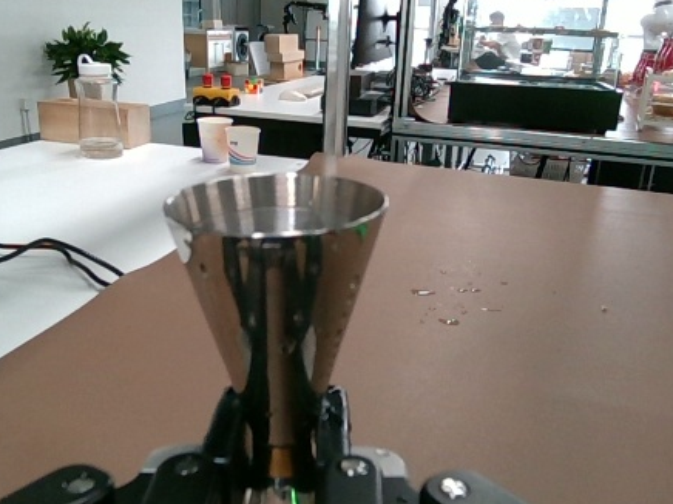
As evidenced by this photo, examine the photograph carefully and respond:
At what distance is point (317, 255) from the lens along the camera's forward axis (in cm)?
12.1

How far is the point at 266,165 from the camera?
123.9 cm

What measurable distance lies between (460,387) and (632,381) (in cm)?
15.5

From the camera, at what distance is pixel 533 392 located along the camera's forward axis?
20.05 inches

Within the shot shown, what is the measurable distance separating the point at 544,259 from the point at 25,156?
3.463 ft

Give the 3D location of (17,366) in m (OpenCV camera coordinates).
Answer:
(-0.271, 0.097, 0.504)

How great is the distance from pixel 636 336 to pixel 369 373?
0.935ft

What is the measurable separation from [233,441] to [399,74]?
1.872 metres

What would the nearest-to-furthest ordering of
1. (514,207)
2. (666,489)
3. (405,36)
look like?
1. (666,489)
2. (514,207)
3. (405,36)

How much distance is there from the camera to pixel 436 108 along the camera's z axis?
2057 mm

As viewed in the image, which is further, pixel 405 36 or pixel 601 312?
pixel 405 36

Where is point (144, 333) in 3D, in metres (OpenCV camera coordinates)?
(-0.182, 0.077, 0.565)

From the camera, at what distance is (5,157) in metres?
1.215

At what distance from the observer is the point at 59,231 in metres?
0.827

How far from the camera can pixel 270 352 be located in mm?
134

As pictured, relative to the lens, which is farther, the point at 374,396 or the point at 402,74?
the point at 402,74

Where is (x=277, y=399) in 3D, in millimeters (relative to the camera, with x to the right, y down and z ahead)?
(-14, 35, 142)

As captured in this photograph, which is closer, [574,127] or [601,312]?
[601,312]

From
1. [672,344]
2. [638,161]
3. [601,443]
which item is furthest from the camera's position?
[638,161]

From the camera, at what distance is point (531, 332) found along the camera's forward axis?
60.8 cm

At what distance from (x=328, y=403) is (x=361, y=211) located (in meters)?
0.049

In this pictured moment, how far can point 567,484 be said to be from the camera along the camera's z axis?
1.344ft

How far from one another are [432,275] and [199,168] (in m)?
0.642
